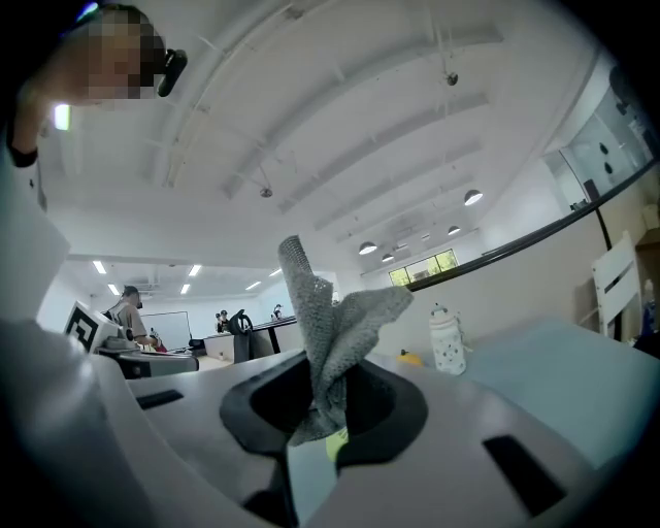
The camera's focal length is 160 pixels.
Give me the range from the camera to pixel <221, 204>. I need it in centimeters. around 250.8 cm
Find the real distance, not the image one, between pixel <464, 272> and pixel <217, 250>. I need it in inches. around 120.2 in
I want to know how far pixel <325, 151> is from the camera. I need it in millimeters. around 2560 mm
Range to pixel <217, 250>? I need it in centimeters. around 231.9 cm
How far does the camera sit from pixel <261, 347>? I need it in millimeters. around 949 mm
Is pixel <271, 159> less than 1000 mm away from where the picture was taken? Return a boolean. false
